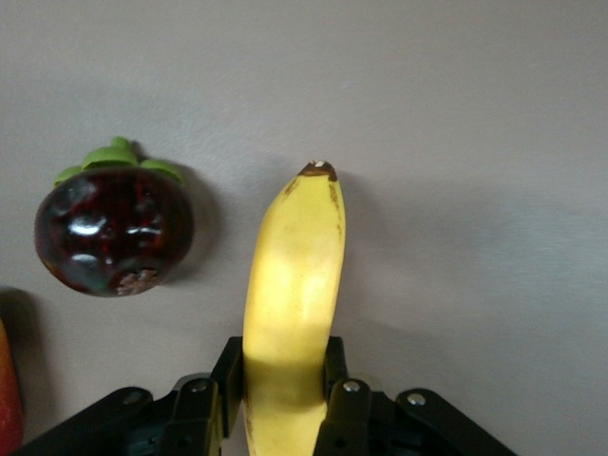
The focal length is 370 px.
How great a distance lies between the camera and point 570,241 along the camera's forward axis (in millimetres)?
183

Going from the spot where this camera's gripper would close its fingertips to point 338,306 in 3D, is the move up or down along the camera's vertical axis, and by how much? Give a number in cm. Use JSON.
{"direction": "up", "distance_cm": 2.4}

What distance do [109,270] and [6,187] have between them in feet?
0.35

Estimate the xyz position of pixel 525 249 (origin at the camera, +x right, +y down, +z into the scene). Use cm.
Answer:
(11.0, 0.9, 18.4)

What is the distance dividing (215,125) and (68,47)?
8.4 cm

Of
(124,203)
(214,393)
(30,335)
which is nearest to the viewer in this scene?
(214,393)

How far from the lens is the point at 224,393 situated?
0.408ft

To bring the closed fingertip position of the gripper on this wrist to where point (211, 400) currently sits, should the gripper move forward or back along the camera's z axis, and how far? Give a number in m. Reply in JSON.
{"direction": "back", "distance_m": 0.055}

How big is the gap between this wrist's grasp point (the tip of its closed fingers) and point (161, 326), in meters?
0.08

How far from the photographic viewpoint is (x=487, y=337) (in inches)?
7.46

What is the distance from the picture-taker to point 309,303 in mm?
133

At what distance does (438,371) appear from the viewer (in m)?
0.19

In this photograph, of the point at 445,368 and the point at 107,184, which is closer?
the point at 107,184

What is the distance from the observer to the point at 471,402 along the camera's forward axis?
7.60 inches

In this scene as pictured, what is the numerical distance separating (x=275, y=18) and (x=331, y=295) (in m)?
0.14

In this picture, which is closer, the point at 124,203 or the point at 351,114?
the point at 124,203

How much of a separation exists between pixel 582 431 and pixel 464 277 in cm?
10.4

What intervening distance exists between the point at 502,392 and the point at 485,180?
0.366 ft

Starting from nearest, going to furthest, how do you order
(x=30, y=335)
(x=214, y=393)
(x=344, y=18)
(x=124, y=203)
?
(x=214, y=393), (x=124, y=203), (x=344, y=18), (x=30, y=335)

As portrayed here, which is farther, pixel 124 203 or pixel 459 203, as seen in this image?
pixel 459 203

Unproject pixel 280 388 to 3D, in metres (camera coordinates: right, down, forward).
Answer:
(-0.010, 0.057, 0.134)

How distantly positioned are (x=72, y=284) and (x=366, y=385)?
0.387 feet

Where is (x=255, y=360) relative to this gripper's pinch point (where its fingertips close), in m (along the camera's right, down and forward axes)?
(-0.009, -0.015, -0.028)

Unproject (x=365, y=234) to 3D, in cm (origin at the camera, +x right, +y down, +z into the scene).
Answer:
(3.0, 0.1, 18.7)

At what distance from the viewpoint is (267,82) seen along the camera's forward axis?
18.2cm

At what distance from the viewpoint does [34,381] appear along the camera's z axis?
0.664 ft

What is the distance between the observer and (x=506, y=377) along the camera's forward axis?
7.52 inches
